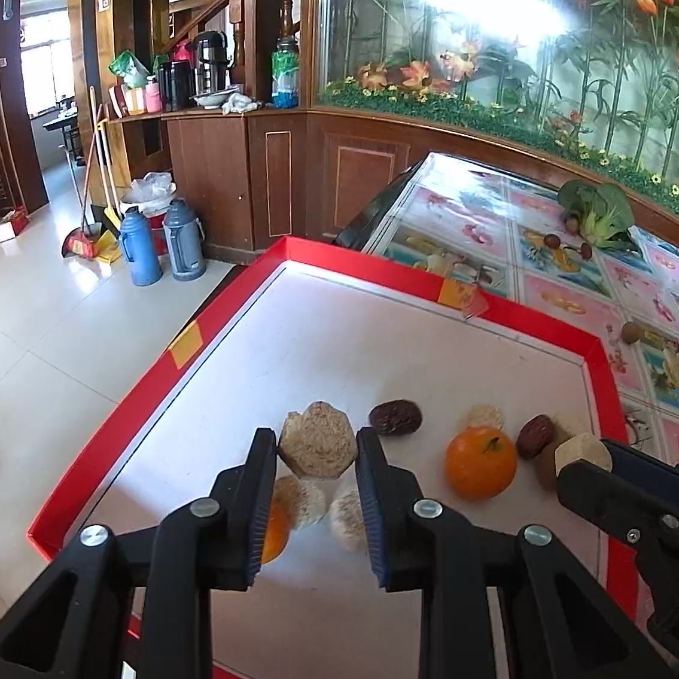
To get the red-rimmed tray near x=437, y=294 to the dark date near x=394, y=418, which way does it have to go in the frame: down or up?
A. down
B. up
A. down
Taking the red-rimmed tray near x=437, y=294 as the reference point, is the tan hexagonal chunk near x=317, y=449 to the right or to the left in the picture?
A. right
B. left
B. left
Would the dark date near x=394, y=418 be narrow enough to fit between fingers spread 0.04 metres apart?
A. No
B. Yes
B. Yes
compared to the tan hexagonal chunk near x=317, y=449, is the red-rimmed tray near x=437, y=294 closer to or farther from the camera?
A. closer
B. farther
B. farther
If the robot picked up the tan hexagonal chunk near x=317, y=449 and carried it over to the red-rimmed tray near x=437, y=294, would it move up or down in the image?
A. down
B. up
B. up
Which is it for the red-rimmed tray near x=437, y=294 to reach the dark date near x=394, y=418: farther from the camera, or closer to it?
A. farther
B. closer
B. closer
